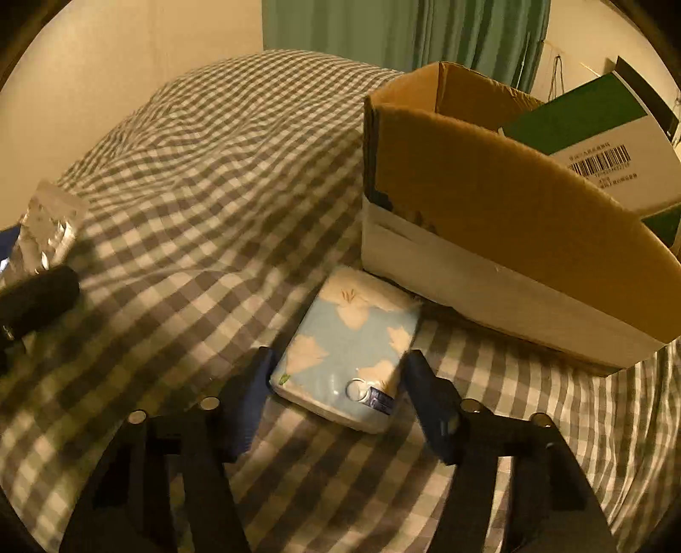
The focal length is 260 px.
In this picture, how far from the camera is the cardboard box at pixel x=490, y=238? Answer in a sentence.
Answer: The cardboard box at pixel x=490, y=238 has a depth from the camera of 7.9 centimetres.
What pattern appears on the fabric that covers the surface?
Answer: The fabric has a checkered pattern of dark and light squares.
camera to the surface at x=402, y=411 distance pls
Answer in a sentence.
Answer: The camera sees the surface at x=402, y=411 at a depth of 10.6 centimetres.
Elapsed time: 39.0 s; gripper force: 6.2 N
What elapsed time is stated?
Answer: 39.0 s
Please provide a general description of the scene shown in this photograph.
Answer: A two-fingered black gripper is positioned around a small light blue packet with a floral design, which rests on a checkered cloth. To the right is a cardboard box holding a green and white package with a barcode. A green curtain and a pale wall are visible in the background, and a shiny silver item lies near the left edge.
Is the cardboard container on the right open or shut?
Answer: It is open.
